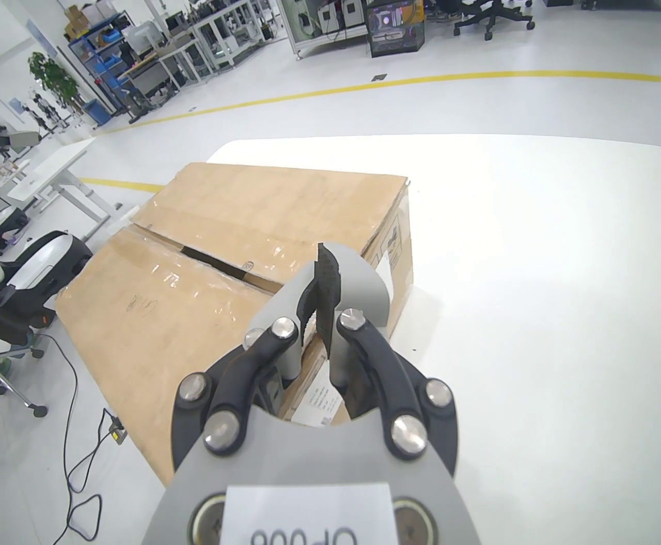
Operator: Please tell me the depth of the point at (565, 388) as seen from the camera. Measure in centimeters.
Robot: around 20.6 centimeters
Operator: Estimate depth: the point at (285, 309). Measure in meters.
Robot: around 0.097 meters
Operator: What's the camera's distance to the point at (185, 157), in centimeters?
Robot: around 242.2 centimeters
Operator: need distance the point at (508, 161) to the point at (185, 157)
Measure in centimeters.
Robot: around 278.3 centimeters
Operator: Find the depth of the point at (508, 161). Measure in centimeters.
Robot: around 37.0 centimeters
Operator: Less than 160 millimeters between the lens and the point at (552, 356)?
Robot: no
